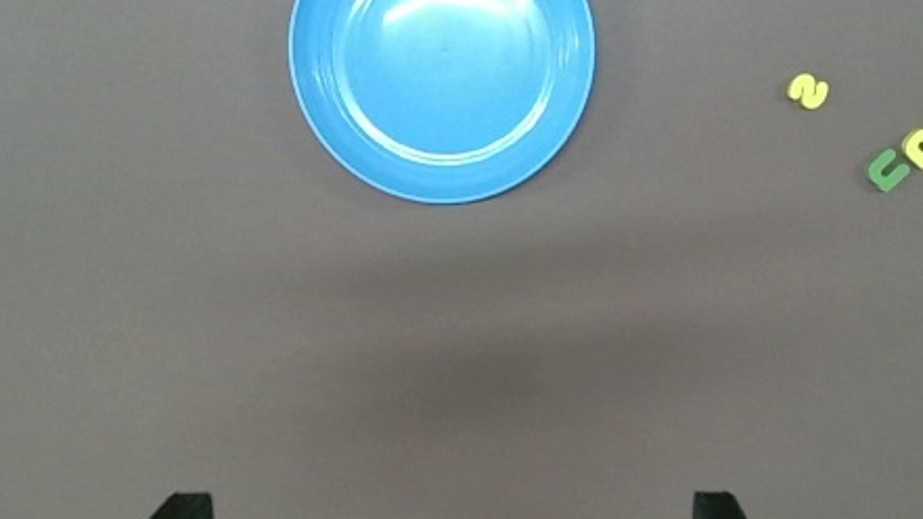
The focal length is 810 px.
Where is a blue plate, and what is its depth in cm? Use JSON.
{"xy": [442, 21], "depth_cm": 53.9}
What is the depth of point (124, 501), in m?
0.603
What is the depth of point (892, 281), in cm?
56.9
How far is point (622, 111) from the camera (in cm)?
55.2
